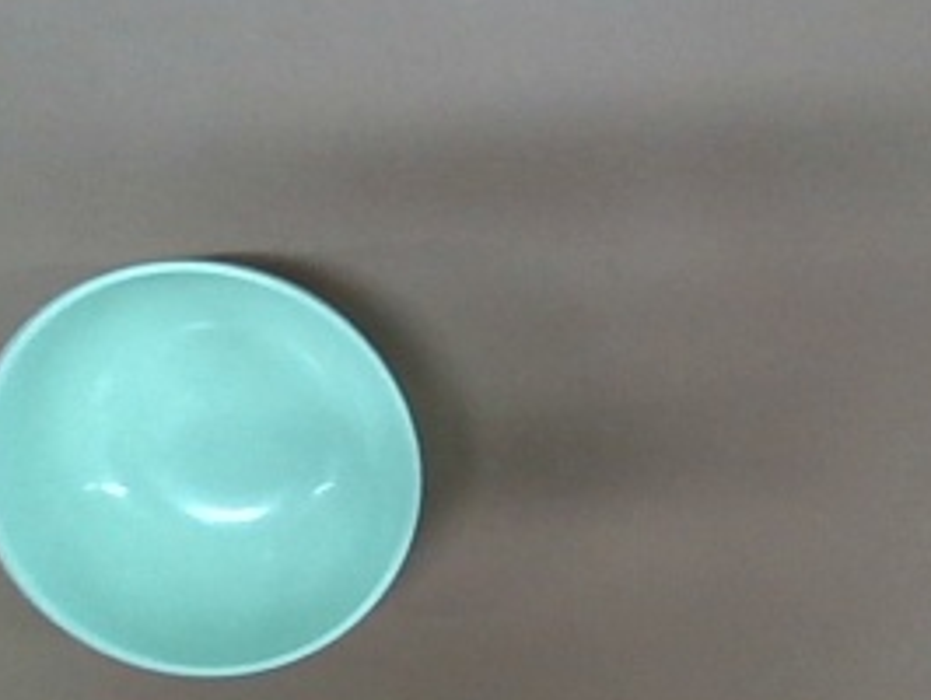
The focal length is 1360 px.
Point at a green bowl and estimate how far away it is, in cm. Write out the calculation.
Location: (190, 442)
Edges: (197, 264), (197, 673)
Apparent size = 673 - 264 = 409 px
True size ≈ 13.2 cm
Distance from the camera = focal length * true size / apparent size = 1360 * 13.2 / 409 = 43.9 cm
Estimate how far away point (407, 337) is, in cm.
45.8
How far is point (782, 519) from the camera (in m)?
0.479
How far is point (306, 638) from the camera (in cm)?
43.5
